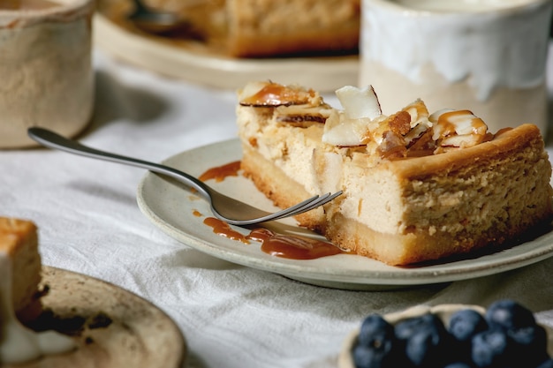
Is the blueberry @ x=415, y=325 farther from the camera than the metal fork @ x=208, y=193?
no

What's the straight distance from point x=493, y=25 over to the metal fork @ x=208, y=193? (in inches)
6.7

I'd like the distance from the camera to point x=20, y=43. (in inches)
26.8

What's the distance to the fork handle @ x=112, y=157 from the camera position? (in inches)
24.4

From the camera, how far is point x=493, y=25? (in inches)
25.4

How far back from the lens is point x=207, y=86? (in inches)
32.1

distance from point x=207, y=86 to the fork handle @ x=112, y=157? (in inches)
8.1

